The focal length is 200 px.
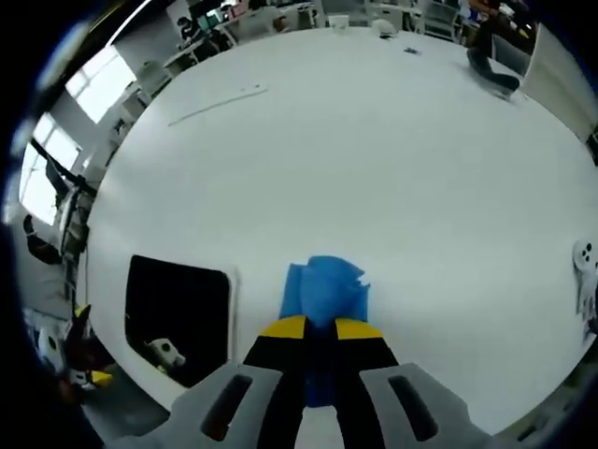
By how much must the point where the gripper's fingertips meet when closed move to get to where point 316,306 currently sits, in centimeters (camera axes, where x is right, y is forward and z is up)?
(-0.9, -2.4, 1.2)

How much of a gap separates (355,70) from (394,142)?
0.23 meters

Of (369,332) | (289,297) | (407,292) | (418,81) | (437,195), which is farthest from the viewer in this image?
(418,81)

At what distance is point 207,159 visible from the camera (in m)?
0.26

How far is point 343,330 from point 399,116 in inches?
11.04

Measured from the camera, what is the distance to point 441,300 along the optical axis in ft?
0.48

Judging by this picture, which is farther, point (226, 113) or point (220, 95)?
point (220, 95)

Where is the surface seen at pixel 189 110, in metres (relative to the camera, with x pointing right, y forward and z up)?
(-0.312, 0.362, 0.299)

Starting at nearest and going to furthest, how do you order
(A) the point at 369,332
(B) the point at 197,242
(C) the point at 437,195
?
(A) the point at 369,332
(C) the point at 437,195
(B) the point at 197,242

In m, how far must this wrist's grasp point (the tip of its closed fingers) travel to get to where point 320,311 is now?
0.03

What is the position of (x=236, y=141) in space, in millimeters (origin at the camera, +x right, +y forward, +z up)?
(-114, 264, 132)

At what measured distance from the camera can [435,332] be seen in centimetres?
13.7

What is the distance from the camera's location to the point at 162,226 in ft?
0.77

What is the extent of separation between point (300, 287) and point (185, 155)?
32.4cm

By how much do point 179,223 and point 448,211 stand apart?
334 mm

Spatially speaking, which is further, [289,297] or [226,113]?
[226,113]

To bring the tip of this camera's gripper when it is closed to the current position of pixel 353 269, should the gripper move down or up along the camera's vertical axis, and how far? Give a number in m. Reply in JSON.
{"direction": "up", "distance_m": 0.030}

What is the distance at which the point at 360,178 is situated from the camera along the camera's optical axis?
20.5cm

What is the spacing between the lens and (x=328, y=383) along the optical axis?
0.282 ft

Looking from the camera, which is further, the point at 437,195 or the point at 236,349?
the point at 437,195

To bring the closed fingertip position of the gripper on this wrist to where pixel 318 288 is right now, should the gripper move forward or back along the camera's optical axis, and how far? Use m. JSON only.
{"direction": "back", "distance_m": 0.020}

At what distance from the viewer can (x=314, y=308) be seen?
104 mm

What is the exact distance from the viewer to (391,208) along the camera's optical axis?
187 millimetres

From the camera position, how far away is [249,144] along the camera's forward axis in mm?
256

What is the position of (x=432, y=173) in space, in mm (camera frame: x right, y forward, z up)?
(140, 193, 64)

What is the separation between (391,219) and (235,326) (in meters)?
0.19

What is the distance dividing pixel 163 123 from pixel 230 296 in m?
0.55
